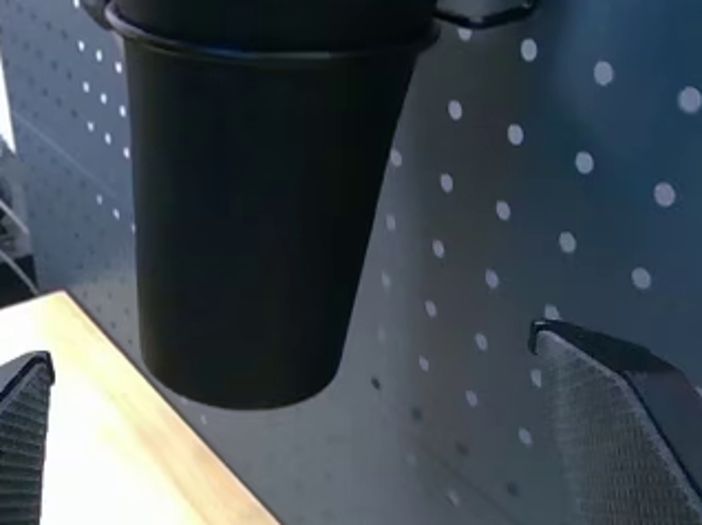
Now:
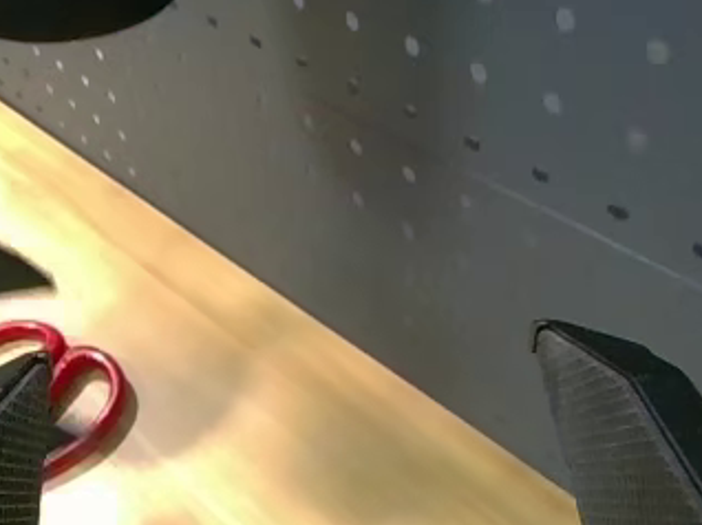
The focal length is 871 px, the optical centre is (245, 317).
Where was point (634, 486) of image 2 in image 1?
on the gripper
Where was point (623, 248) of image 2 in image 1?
out of view
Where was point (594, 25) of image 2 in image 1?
hidden
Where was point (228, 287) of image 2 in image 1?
out of view
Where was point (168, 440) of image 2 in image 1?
out of view
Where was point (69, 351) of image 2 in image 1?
out of view
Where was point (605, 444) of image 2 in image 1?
on the gripper
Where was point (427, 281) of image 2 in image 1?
out of view
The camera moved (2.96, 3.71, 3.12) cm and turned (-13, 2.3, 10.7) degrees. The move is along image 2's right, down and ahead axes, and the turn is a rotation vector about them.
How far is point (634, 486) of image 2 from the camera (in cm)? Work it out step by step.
In image 1: it moves with the camera, so can't triangulate
Depth ≈ 9.8 cm
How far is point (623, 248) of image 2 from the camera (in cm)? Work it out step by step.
In image 1: out of view, so can't triangulate
Depth ≈ 22.9 cm
